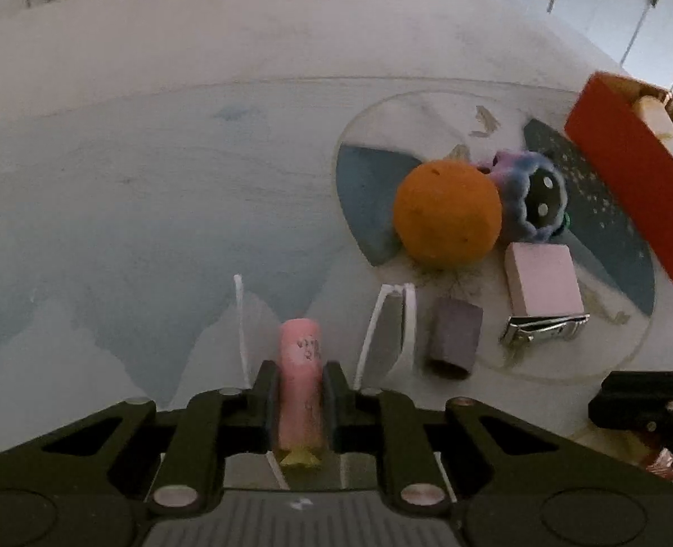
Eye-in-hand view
Relative to the camera, the pink cylinder at x=300, y=373 sits at a depth of 13.8 cm.
Measured in 3D, the distance from the white sunglasses at x=388, y=328 to the pink cylinder at x=300, y=373 is 6.5 cm.
Taking the white sunglasses at x=388, y=328 as the reference, the surface at x=78, y=13 is farther away by 16.1 cm.
Comparing how far the surface at x=520, y=541 and the surface at x=73, y=110 are from the camera, the nearer is the surface at x=520, y=541.
The depth of the surface at x=560, y=34 is 50.6 cm.
The distance from the camera to the surface at x=467, y=417 is 8.7 cm.
The distance from the camera to the surface at x=651, y=237 is 25.7 cm.
